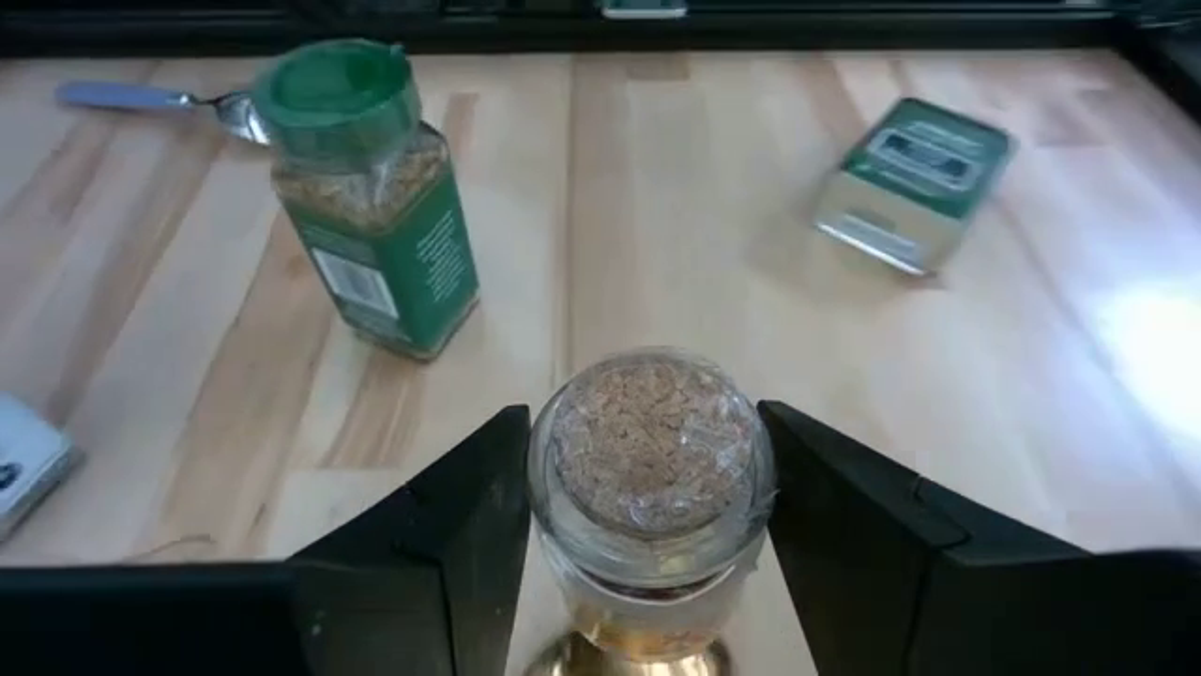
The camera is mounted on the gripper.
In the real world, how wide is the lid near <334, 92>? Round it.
~4 cm

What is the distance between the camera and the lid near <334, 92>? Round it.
~17 cm

